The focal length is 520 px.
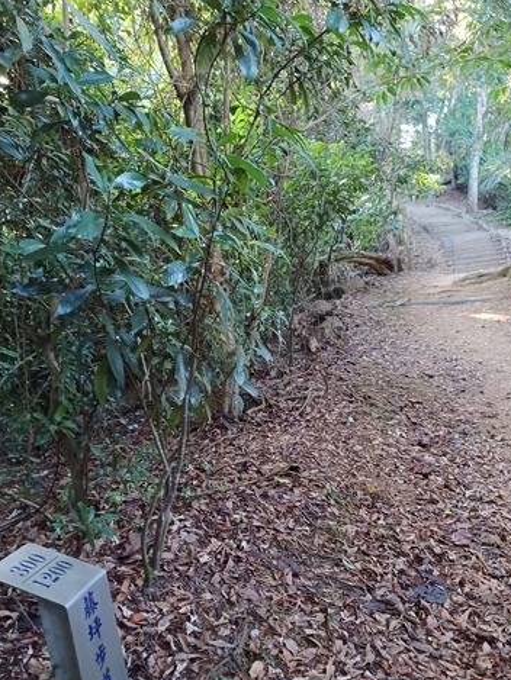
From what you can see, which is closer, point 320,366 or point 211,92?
point 211,92

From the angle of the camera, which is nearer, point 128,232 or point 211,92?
point 128,232

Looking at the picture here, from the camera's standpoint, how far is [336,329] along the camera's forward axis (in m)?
6.08

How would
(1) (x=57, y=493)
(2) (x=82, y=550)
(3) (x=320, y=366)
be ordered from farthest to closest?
(3) (x=320, y=366)
(1) (x=57, y=493)
(2) (x=82, y=550)

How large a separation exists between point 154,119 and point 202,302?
755 millimetres

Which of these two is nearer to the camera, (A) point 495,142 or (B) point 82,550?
(B) point 82,550

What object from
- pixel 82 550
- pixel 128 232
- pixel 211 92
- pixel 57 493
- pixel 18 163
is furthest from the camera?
pixel 211 92

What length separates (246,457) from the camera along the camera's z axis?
120 inches

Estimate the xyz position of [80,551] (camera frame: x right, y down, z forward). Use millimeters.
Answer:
(-689, 838, 2055)

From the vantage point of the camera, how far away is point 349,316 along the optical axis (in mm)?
7629

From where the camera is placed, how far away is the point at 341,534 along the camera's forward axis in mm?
2469

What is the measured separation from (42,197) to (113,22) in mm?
1210

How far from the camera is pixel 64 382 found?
1903 millimetres

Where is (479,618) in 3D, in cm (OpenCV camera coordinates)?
(92, 115, 206)

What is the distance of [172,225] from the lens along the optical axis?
1940mm

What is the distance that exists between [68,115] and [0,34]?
0.52m

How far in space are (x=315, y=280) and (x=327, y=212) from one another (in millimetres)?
2533

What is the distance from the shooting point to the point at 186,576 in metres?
2.00

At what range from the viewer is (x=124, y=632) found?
170 centimetres

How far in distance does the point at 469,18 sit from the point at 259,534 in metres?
5.92

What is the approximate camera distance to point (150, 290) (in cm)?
137

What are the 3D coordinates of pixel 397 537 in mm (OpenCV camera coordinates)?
(704, 982, 2527)

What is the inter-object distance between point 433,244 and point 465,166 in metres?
9.67
